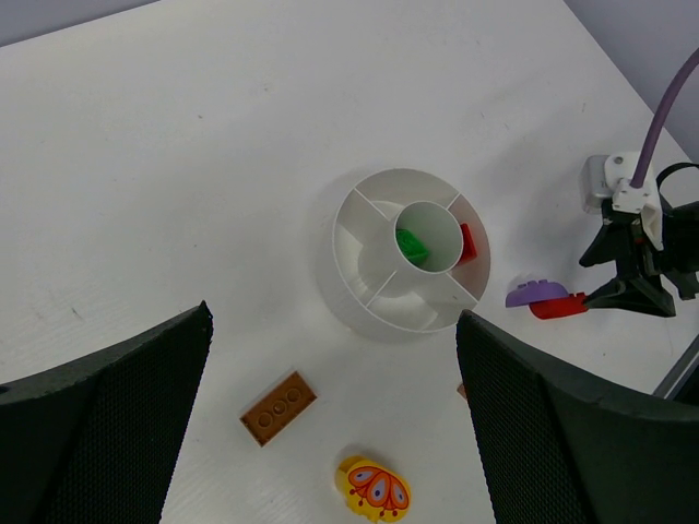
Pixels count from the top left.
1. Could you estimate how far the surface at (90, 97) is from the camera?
About 419 mm.
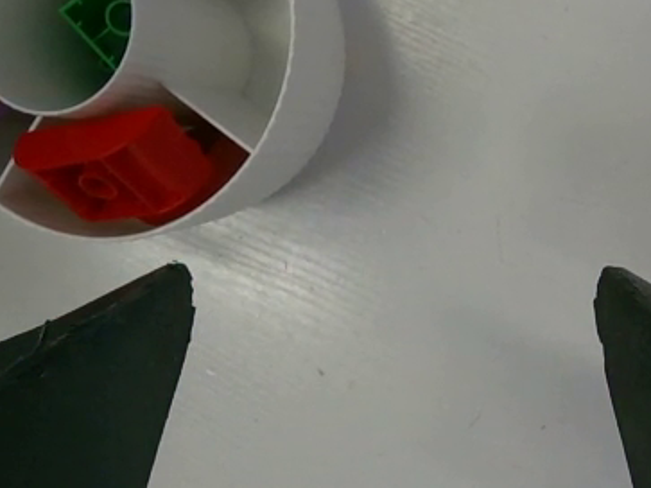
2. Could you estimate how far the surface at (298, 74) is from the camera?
About 241 mm.
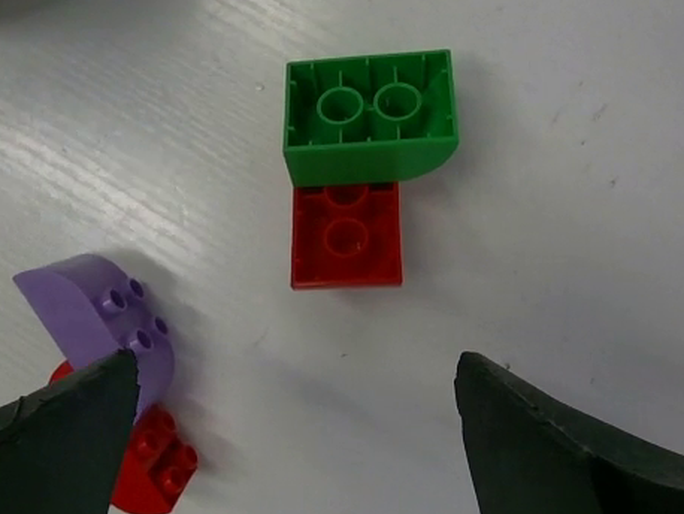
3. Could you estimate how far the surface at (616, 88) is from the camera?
About 192 mm.
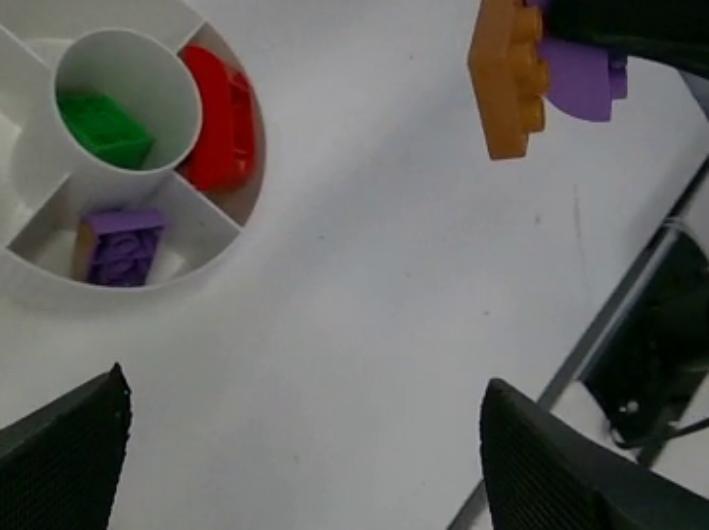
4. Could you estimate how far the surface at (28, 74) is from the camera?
About 326 mm.
